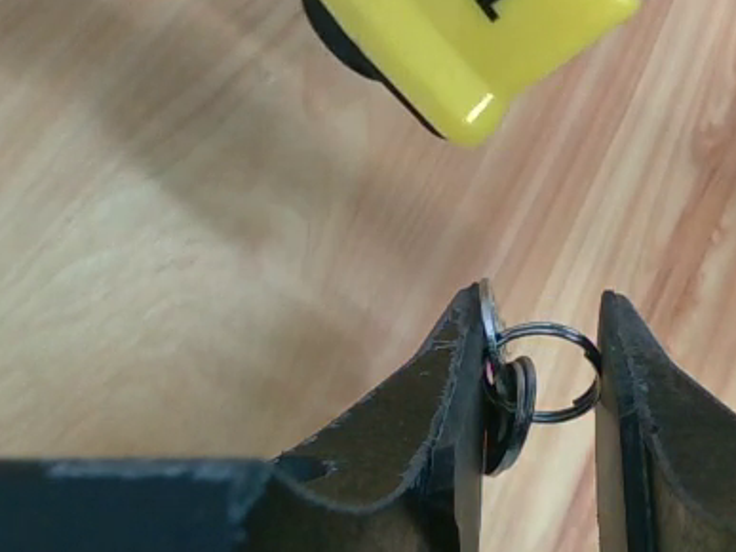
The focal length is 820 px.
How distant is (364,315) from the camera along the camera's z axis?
18.9cm

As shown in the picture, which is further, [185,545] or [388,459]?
[388,459]

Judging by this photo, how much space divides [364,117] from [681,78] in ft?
0.35

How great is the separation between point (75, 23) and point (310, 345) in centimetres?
7.8

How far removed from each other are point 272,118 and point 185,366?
0.05 meters

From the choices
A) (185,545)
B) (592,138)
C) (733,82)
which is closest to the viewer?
(185,545)

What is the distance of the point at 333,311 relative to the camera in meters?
0.19

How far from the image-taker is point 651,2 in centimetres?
23.1

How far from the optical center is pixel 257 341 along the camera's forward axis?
180 mm

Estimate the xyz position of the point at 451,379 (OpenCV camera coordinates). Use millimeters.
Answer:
(11, 13, 102)

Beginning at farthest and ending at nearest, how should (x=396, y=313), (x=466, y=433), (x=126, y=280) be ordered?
1. (x=396, y=313)
2. (x=126, y=280)
3. (x=466, y=433)

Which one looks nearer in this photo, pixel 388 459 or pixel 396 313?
pixel 388 459

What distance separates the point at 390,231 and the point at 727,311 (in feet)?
0.37

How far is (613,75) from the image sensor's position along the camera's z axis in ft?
0.73

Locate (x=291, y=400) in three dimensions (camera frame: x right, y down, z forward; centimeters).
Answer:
(-1.5, 2.6, 18.2)

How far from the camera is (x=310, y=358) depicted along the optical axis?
184mm

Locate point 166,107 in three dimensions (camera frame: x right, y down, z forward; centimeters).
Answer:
(-3.9, -3.4, 17.6)

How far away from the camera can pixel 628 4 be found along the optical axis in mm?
101

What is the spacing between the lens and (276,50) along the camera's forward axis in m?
0.19

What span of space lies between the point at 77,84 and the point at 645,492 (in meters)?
0.13

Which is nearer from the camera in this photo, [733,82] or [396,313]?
[396,313]

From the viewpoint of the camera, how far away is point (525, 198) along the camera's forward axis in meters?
0.21

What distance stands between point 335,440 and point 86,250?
9.8 centimetres
